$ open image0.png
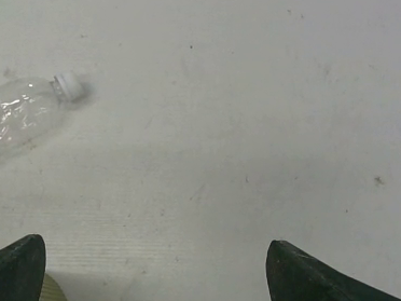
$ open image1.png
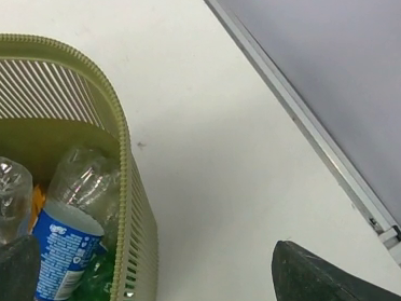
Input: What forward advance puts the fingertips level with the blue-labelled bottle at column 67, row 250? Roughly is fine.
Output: about 122 millimetres
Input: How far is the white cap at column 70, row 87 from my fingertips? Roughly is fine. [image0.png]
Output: about 363 millimetres
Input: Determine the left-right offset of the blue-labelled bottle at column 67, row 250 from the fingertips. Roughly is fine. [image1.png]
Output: left by 82 millimetres
